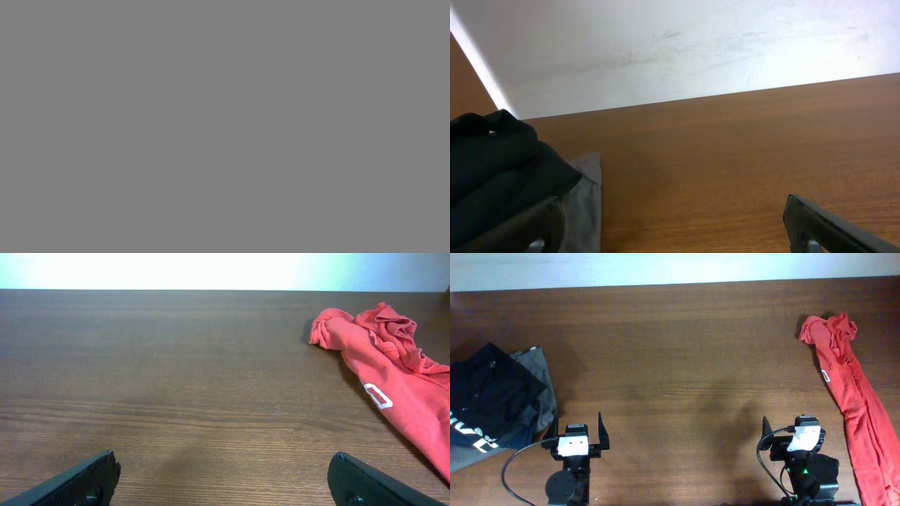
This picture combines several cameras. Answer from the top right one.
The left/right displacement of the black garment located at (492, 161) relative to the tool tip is 167 millimeters to the left.
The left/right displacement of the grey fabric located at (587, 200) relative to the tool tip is 128 millimeters to the left.
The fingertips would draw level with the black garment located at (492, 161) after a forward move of 99 millimeters.
